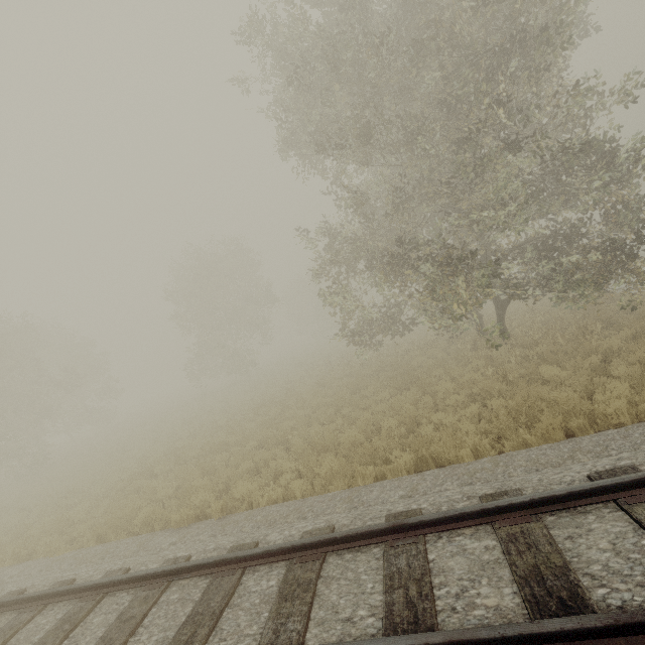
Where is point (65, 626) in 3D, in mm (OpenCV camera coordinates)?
(-4039, 4766, 5059)

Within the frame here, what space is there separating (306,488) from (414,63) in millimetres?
11627

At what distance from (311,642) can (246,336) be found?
3374 cm

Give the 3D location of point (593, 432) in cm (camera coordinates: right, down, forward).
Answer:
(497, 203, 592)

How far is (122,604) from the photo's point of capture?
17.0 ft

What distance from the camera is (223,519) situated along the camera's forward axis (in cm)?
707

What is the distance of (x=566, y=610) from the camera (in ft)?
9.30

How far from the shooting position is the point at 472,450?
21.5ft

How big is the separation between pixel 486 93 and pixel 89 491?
20.8 m

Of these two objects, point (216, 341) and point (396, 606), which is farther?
point (216, 341)

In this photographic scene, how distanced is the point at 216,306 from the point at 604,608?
3122 cm

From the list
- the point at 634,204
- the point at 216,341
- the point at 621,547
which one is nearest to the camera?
the point at 621,547

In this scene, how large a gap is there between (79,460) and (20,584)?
17.2 meters

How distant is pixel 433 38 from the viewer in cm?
819

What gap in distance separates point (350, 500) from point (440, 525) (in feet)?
6.96

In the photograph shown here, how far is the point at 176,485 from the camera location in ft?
36.4

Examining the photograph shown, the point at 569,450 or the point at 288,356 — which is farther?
the point at 288,356

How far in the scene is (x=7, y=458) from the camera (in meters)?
21.4

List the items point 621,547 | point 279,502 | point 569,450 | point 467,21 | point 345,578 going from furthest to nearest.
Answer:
point 467,21, point 279,502, point 569,450, point 345,578, point 621,547

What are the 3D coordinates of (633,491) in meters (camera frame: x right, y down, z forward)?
(3.60, 1.96, 3.74)

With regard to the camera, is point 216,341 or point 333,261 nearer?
point 333,261

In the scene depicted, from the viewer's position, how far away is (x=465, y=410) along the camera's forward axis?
859cm

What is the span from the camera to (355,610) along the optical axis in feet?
11.9
